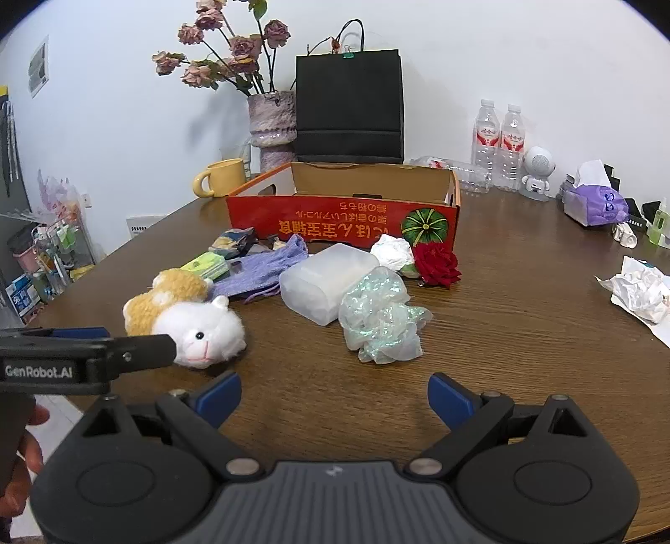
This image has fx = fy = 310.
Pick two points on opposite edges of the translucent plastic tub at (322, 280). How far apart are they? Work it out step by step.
Real size ≈ 8.7 cm
Edges: (296, 312), (348, 246)
Size in the image = sqrt((348 - 296)^2 + (312 - 246)^2) = 84 px
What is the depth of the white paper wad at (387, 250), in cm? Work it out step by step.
Real size ≈ 5.0 cm
Edges: (373, 244), (414, 261)
Size in the image = sqrt((414 - 373)^2 + (261 - 244)^2) = 44 px
Distance = focal length * real size / size in the image = 310 * 5.0 / 44 = 35.2 cm
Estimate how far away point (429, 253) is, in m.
0.325
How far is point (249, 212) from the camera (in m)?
0.426
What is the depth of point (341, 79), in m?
0.579
